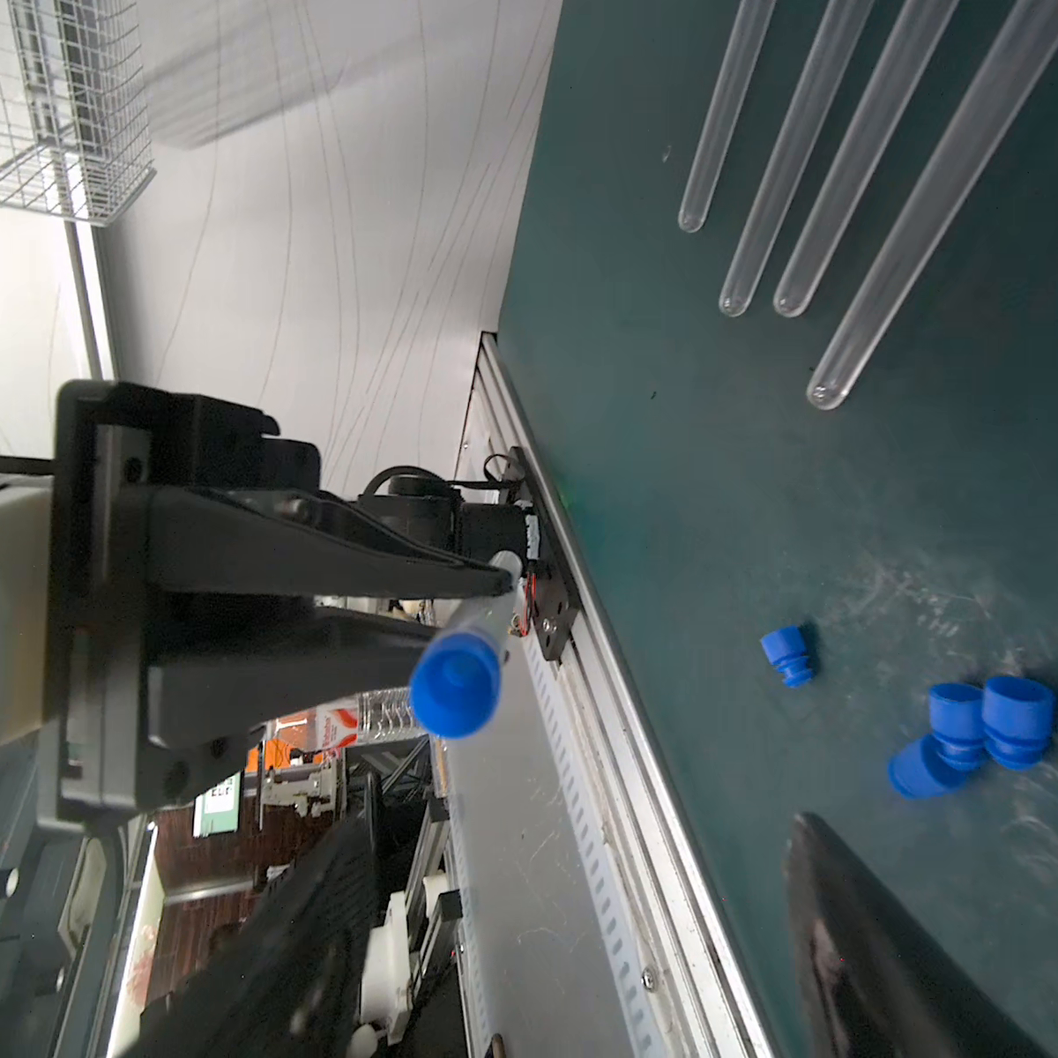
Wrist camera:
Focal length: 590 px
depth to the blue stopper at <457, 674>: 10 cm.
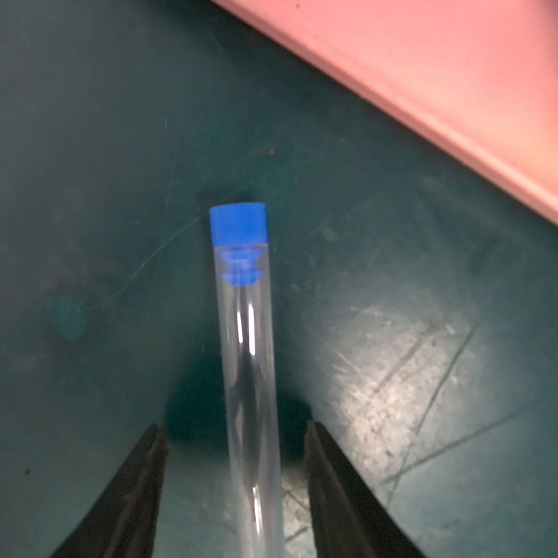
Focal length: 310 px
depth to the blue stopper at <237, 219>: 8 cm.
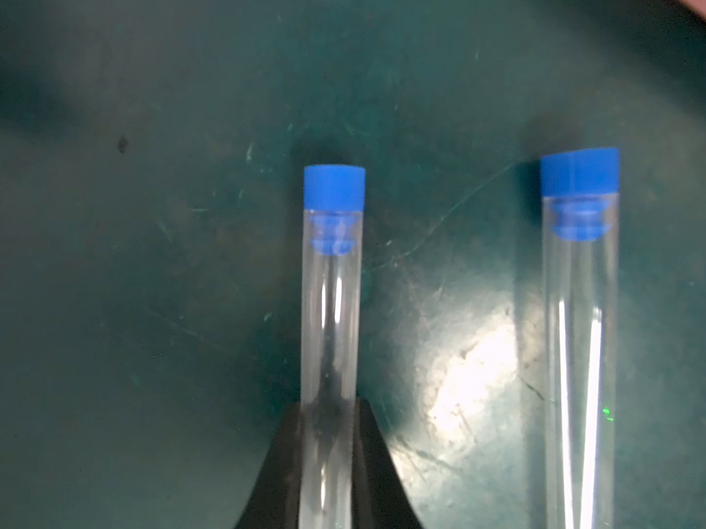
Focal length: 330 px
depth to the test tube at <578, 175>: 7 cm.
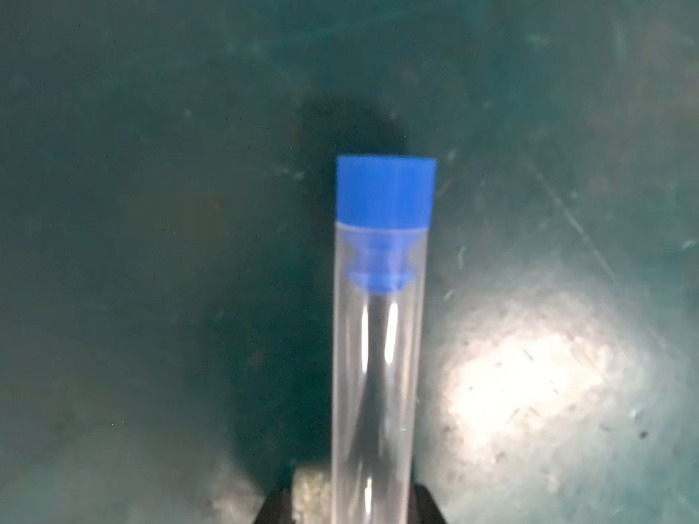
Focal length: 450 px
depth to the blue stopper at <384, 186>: 7 cm.
